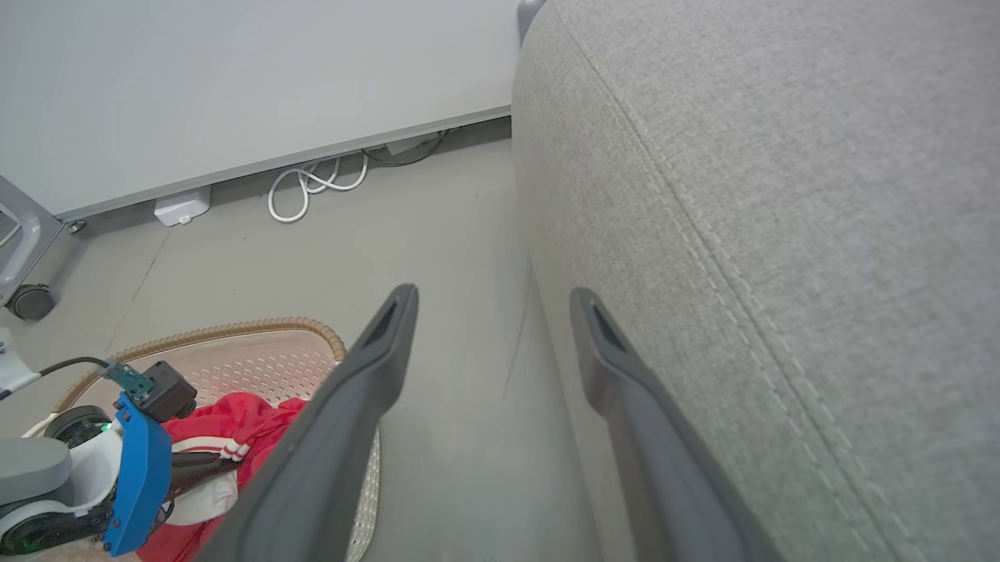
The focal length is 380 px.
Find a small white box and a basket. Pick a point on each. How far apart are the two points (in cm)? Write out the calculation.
Small white box: pixel (181, 210), depth: about 71.7 cm
Basket: pixel (235, 352), depth: about 37.8 cm
Gap across the image: about 40.1 cm
Depth gap = 71.7 - 37.8 = 33.9 cm
Straight-line distance = sqrt(gap across the image^2 + depth gap^2) = sqrt(40.1^2 + 33.9^2) = 52.5 cm
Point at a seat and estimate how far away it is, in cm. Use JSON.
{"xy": [781, 235], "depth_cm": 11.6}
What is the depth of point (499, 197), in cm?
65.0
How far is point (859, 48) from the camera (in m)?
0.141
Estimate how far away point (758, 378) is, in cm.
10.6
